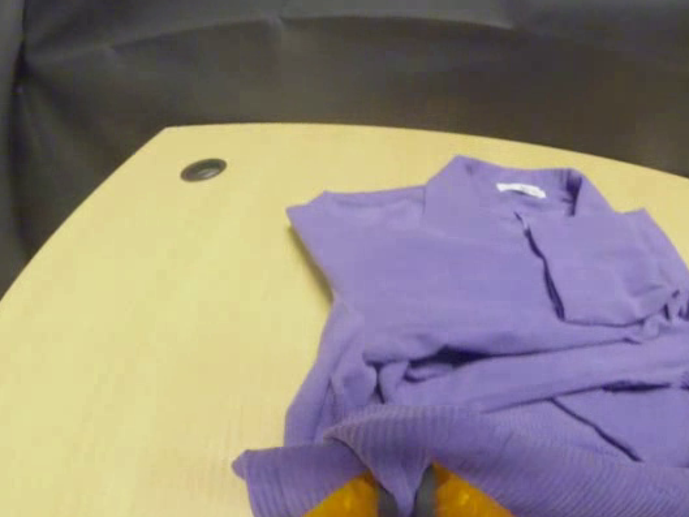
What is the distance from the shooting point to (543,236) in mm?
346

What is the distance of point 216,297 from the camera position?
336 mm

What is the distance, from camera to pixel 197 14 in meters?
0.492

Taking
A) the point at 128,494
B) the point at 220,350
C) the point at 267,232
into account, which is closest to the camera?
the point at 128,494

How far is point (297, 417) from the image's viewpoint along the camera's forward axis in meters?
0.220

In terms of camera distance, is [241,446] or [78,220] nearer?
[241,446]

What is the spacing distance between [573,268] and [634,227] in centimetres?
11.7

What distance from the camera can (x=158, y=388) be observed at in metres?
0.266

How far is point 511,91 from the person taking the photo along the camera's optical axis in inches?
19.16

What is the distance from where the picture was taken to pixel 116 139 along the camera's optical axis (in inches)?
26.82

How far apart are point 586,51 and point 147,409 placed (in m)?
0.634

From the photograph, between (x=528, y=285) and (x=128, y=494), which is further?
(x=528, y=285)

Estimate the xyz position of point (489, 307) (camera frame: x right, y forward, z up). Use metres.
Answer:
(0.101, 0.277, -0.039)

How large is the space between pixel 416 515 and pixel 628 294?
0.288 metres

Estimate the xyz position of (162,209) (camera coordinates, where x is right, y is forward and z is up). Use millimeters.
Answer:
(-213, 451, 69)

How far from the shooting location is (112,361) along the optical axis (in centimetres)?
28.5

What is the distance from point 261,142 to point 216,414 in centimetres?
43.7

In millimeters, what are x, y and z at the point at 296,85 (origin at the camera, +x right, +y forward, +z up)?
(-75, 545, 280)

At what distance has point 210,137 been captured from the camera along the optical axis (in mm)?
605

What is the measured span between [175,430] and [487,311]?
0.765 ft

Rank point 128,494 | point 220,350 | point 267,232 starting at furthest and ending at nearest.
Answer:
point 267,232 → point 220,350 → point 128,494

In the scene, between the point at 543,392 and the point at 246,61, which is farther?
the point at 246,61

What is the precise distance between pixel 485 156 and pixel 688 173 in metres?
0.357
